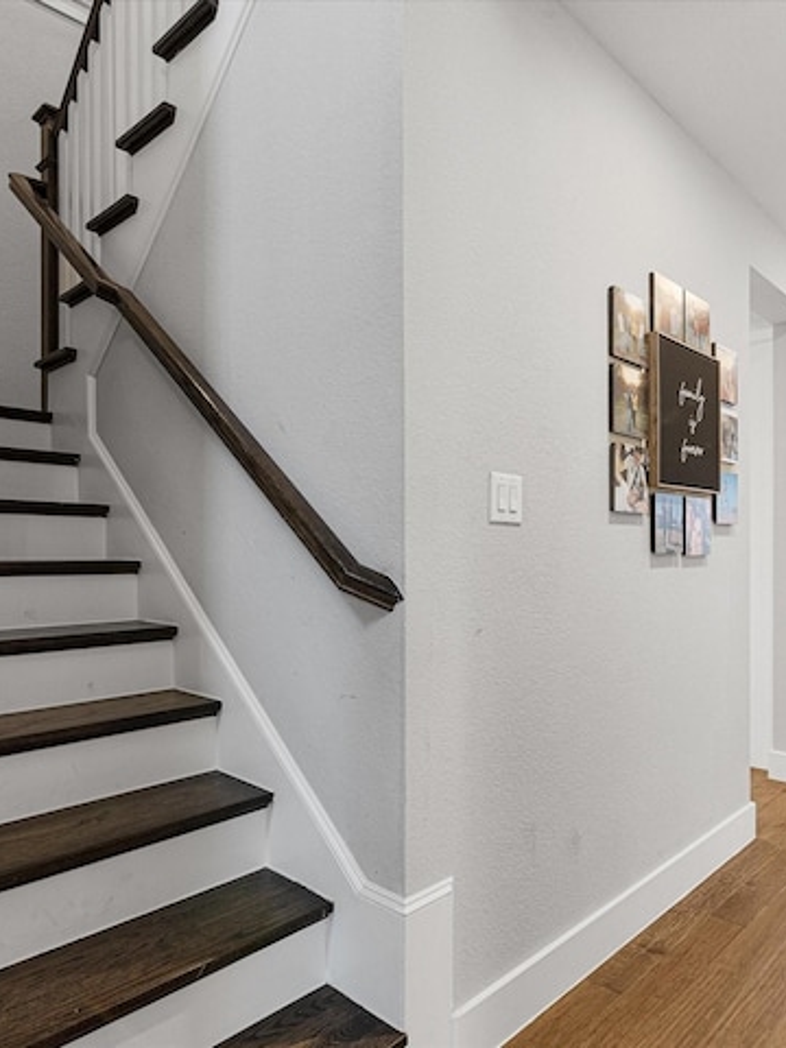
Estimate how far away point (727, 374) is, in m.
2.840
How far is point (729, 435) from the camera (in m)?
2.848
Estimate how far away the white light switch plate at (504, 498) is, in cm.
184.1
